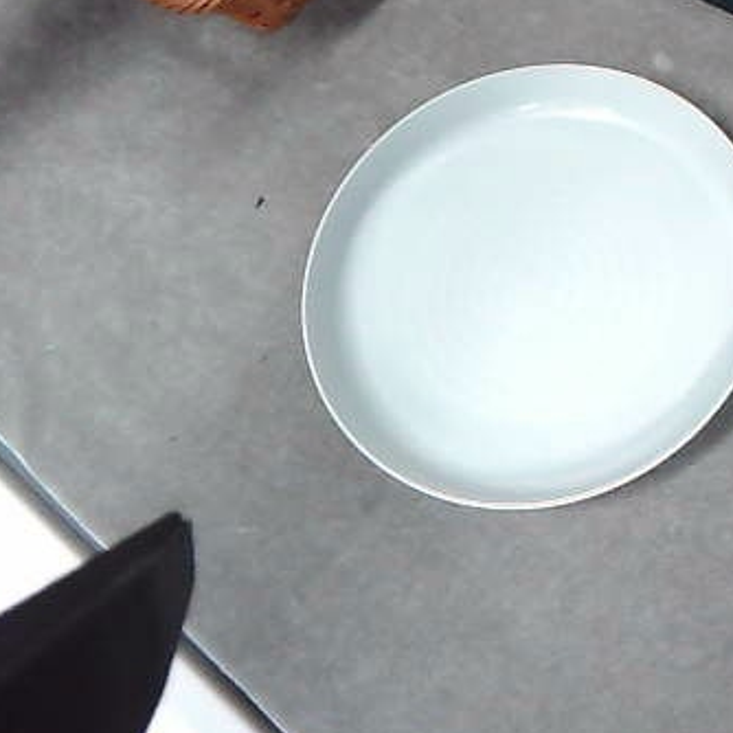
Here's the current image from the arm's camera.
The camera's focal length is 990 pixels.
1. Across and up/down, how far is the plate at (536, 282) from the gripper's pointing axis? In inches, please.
right: 0.6; down: 2.4
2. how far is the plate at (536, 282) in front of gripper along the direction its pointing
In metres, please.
0.266
